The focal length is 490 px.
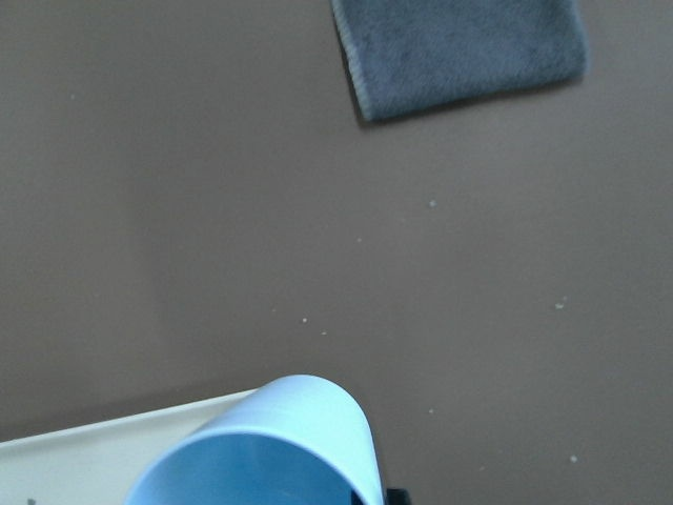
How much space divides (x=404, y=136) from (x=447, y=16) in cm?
6.8

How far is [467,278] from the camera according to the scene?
26.0cm

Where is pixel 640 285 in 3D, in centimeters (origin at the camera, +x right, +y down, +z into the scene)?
(15.4, 1.8, 24.6)

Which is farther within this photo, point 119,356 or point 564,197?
point 119,356

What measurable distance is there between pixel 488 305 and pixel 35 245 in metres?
0.27

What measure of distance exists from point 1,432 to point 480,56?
353mm

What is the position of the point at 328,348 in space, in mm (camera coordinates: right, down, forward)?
(-5, 54, 268)

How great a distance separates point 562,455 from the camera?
0.25 m

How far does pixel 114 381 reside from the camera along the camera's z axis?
0.28 metres

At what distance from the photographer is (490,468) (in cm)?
25.0

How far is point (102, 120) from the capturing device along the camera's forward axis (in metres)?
0.30

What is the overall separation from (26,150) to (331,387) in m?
0.24

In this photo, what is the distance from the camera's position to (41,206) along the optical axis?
30.1 centimetres

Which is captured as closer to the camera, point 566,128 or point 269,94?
point 566,128

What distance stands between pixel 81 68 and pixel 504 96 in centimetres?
25.6

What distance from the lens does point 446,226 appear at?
263 mm

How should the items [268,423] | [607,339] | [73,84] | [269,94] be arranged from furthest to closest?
[73,84], [269,94], [607,339], [268,423]

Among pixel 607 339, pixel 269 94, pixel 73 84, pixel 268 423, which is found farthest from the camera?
pixel 73 84

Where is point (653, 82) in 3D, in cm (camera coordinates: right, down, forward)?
(16.5, -8.8, 25.3)

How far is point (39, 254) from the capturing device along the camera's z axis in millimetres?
299

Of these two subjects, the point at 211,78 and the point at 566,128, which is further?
the point at 211,78

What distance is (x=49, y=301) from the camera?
0.29m

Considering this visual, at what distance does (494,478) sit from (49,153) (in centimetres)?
32.0
